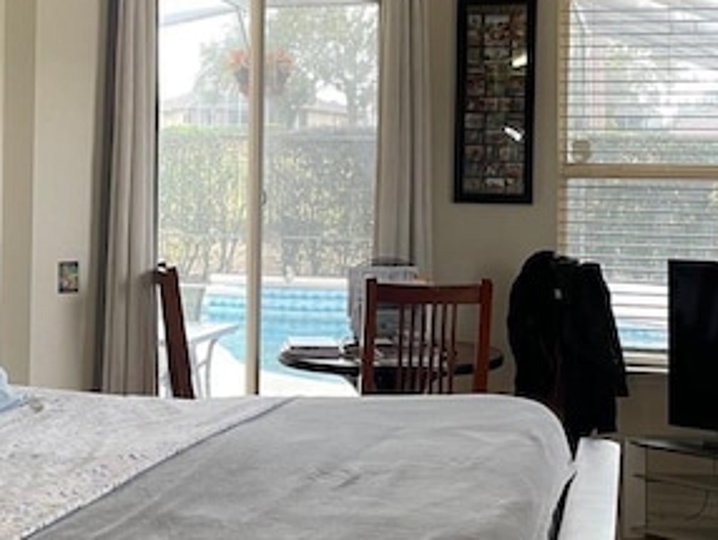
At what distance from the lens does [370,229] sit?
4.90 meters

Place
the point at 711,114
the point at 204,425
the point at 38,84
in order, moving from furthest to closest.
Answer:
the point at 711,114
the point at 38,84
the point at 204,425

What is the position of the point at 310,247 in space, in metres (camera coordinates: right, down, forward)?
(-0.20, -0.09, 4.83)

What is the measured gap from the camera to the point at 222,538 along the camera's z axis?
1953 millimetres

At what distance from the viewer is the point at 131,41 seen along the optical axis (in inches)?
168

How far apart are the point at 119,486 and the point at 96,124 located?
7.52ft

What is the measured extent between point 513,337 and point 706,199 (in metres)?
0.99

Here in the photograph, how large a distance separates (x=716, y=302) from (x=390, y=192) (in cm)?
130

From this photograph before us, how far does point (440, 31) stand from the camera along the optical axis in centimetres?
507

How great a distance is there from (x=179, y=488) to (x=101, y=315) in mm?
2171

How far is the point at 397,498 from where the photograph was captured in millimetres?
2225

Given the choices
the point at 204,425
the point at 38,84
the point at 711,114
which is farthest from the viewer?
the point at 711,114

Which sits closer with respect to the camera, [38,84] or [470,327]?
[38,84]

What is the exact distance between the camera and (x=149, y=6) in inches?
170

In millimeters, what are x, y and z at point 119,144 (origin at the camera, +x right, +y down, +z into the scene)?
(-860, -450, 4285)

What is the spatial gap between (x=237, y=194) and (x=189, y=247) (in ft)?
0.93

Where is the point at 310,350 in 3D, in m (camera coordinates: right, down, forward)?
(-0.18, 0.30, 4.54)

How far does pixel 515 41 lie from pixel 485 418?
246 cm

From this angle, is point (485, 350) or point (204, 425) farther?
point (485, 350)

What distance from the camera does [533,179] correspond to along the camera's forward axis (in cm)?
504

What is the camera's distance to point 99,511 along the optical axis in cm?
213

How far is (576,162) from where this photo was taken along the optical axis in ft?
16.6

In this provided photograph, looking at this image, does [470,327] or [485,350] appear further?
[470,327]
